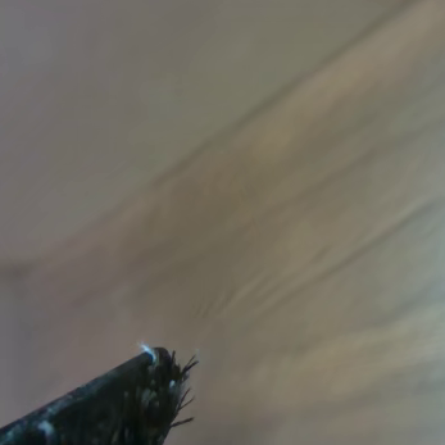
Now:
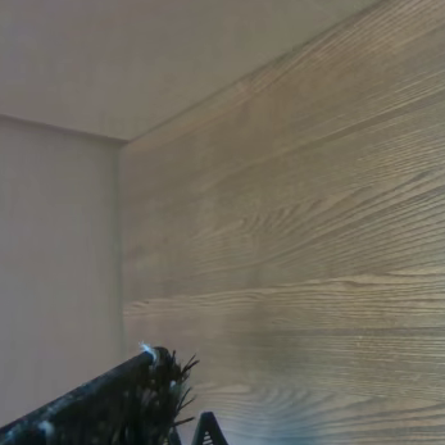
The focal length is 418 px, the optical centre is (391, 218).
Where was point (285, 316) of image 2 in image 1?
[211, 417]
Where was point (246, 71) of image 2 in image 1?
[149, 179]
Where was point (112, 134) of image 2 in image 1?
[12, 258]
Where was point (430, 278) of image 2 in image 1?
[341, 352]
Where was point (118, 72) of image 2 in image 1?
[11, 199]
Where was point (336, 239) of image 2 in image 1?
[252, 328]
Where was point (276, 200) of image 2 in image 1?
[190, 300]
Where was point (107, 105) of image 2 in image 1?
[2, 232]
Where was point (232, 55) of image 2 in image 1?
[131, 168]
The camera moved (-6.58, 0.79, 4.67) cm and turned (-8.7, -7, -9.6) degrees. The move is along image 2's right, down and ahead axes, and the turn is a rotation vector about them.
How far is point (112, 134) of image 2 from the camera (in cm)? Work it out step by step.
In image 1: (12, 258)
Lens distortion: too large to triangulate
Depth: about 94.5 cm
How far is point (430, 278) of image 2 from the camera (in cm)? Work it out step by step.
In image 1: (341, 352)
Lens distortion: small
Corrected for the turn = (341, 352) rotated by (8.7, 7, 9.6) degrees = (378, 279)
Parallax in x = 378 - 430 = -52 px
Pixels from centre = 378 - 391 = -13 px
Depth = (focal length * move right - pixels from centre * move ahead) / parallax = (418 * (-6.58) - (-13) * 4.67) / (-52) = (-2750.44 - (-60.71)) / (-52) = -2689.73 / (-52) = 51.7 cm
